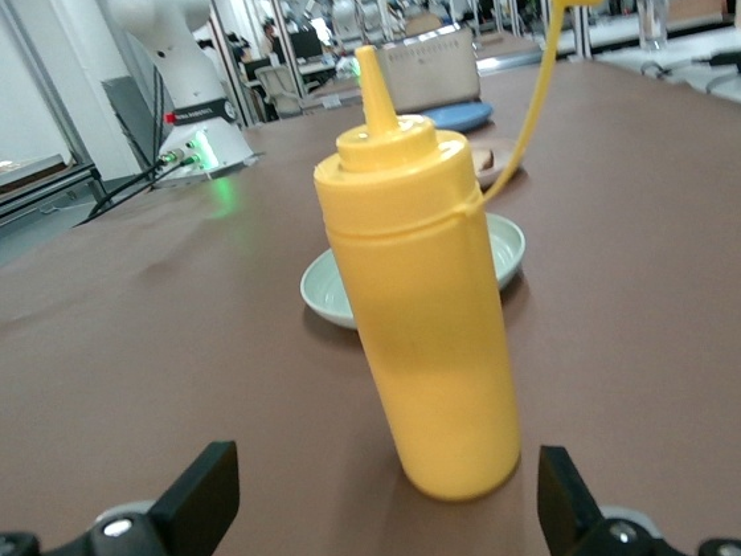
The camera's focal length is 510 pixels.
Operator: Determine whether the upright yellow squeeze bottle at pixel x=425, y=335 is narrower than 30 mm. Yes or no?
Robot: No
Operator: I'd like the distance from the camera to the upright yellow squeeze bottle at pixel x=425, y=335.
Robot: 199 mm
